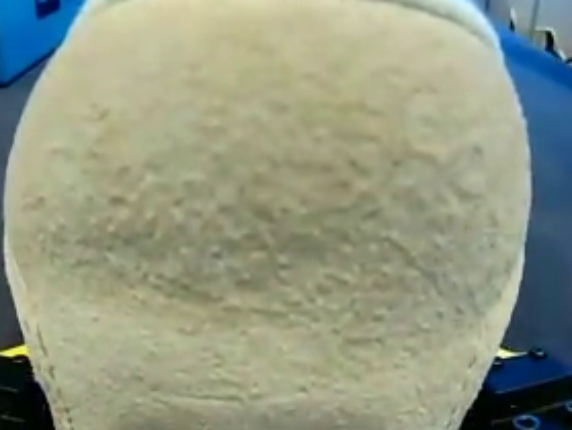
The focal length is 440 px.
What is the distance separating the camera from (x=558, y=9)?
1.749m

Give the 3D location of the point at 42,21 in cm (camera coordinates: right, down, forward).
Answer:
(-24.7, -19.1, 35.6)

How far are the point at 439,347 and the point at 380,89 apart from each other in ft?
0.110

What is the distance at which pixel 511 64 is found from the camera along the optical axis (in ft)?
1.421

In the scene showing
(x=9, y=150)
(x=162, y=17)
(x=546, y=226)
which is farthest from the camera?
(x=9, y=150)

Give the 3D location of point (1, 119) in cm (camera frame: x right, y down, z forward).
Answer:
(-20.8, -6.5, 26.2)

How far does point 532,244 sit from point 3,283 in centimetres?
23.4

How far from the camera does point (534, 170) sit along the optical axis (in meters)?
0.240

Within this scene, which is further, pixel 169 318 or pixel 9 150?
pixel 9 150

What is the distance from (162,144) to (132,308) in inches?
0.78

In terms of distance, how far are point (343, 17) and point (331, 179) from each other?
0.017m

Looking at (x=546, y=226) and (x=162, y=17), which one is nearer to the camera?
(x=162, y=17)

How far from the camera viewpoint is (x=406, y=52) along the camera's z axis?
0.042 m

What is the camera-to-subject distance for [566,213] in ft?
0.676

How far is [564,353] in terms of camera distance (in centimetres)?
13.5

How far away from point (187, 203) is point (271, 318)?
0.052 ft

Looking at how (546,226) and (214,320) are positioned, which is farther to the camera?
(546,226)

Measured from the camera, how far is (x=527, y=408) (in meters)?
0.068

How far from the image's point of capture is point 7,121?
261mm

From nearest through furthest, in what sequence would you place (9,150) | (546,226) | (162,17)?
(162,17) < (546,226) < (9,150)

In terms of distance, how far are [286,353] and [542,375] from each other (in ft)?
0.190

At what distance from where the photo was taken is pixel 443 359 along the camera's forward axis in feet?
0.175

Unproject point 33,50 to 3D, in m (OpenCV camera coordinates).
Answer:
(-0.247, -0.157, 0.350)
